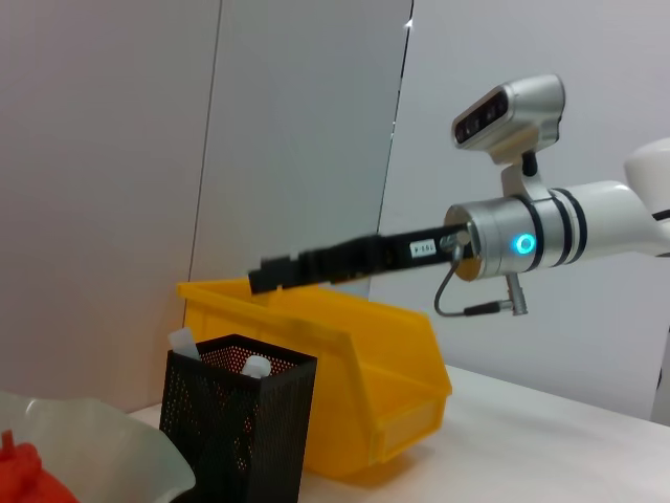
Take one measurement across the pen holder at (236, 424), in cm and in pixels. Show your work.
Actual span ≈ 9.7 cm
Edge pixels: (162, 412), (307, 430)
Apparent span = √((307 − 162)² + (430 − 412)²) = 146 px
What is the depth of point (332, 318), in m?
0.62
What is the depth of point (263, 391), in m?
0.38
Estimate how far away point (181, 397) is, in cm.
39.9
